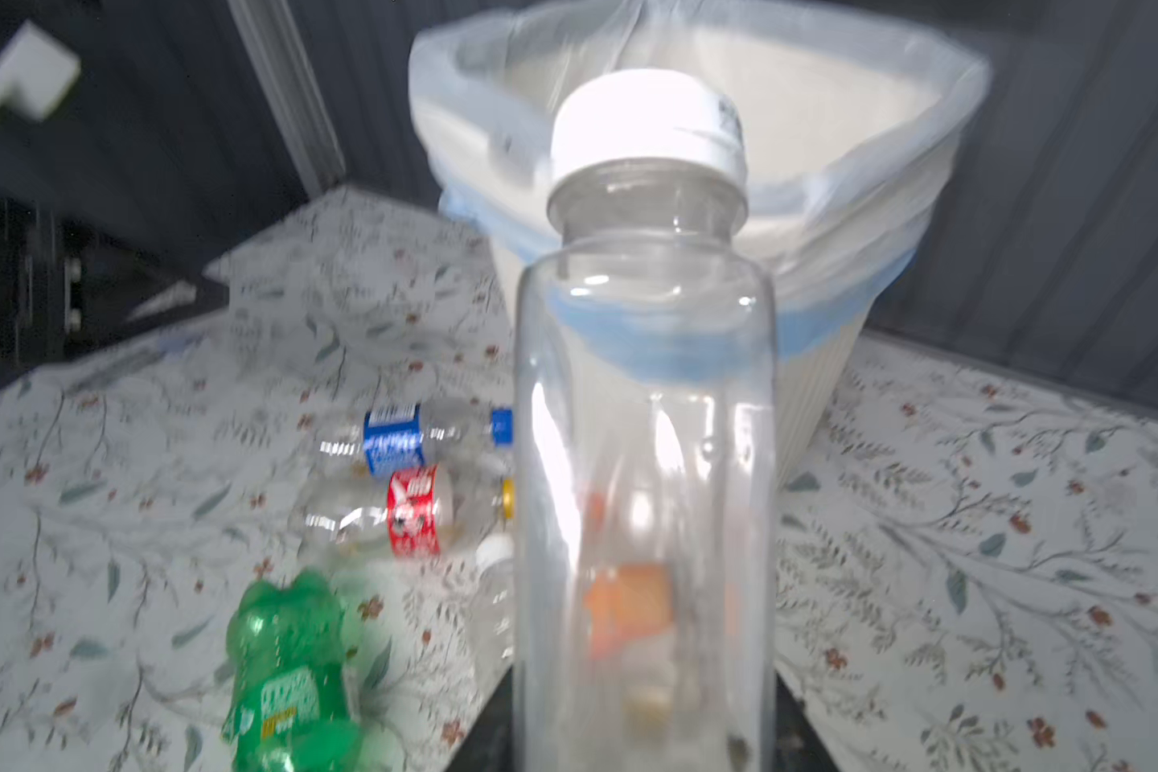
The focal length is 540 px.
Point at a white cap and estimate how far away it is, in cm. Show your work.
Location: (643, 112)
Opposite edges: (554, 124), (740, 128)
Size in pixels = sqrt((740 - 554)^2 + (128 - 124)^2) = 186 px
Real size: about 2.9 cm
Depth = focal length * real size / size in pixels = 540 * 2.9 / 186 = 8.4 cm
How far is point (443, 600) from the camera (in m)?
0.389
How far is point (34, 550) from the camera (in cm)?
40.7
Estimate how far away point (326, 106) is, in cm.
76.2
